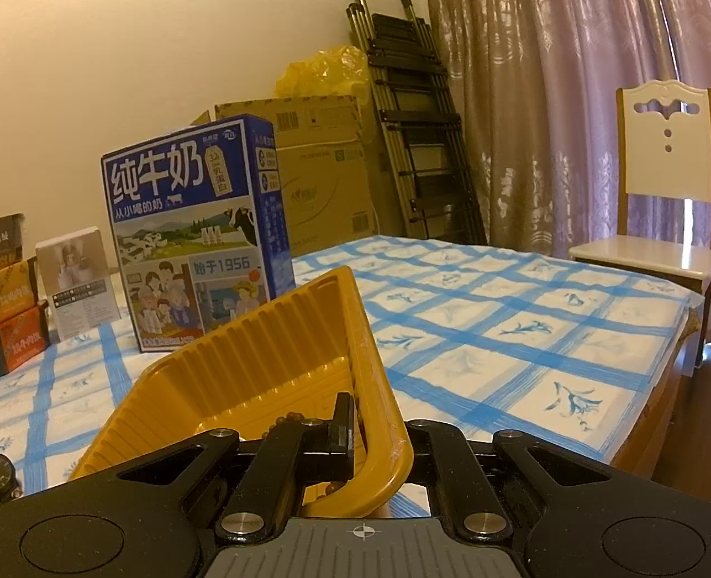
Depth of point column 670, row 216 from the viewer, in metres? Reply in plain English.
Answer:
Measured from the camera, point column 670, row 216 is 1.105 metres away.
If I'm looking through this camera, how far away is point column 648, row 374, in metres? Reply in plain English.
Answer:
The distance from the camera to point column 648, row 374 is 0.301 metres.
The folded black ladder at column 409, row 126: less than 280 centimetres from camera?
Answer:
Yes
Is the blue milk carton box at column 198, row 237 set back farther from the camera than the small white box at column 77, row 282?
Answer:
No
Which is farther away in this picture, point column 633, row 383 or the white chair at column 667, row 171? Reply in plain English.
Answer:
As for point column 633, row 383 and the white chair at column 667, row 171, the farther away is the white chair at column 667, row 171.
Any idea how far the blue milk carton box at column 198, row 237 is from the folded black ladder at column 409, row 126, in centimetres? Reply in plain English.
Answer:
The real-world distance between the blue milk carton box at column 198, row 237 and the folded black ladder at column 409, row 126 is approximately 136.7 centimetres.
